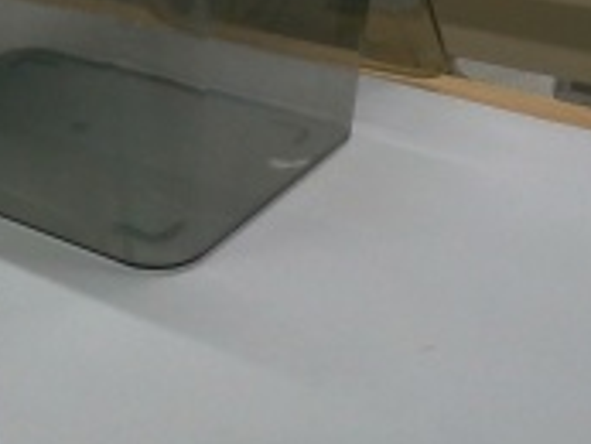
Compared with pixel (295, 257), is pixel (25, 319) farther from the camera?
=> No
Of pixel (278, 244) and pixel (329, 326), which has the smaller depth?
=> Pixel (329, 326)
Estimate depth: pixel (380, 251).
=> 28.5 cm
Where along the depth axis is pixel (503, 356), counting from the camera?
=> 23.5 cm
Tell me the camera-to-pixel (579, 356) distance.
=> 23.7 cm
